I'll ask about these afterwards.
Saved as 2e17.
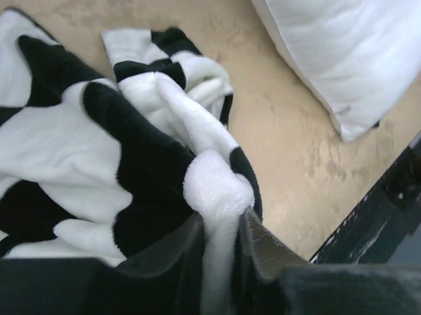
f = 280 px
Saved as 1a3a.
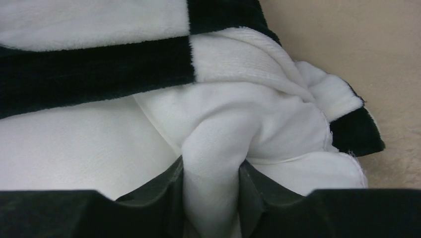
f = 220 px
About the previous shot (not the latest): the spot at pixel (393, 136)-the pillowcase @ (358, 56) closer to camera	pillowcase @ (358, 56)
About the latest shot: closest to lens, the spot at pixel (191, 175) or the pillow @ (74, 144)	spot at pixel (191, 175)
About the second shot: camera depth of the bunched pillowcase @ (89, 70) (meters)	0.140
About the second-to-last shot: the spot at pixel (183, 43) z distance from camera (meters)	0.414
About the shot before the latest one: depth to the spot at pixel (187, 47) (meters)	0.412
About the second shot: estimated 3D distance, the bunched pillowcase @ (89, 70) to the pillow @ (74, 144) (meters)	0.052
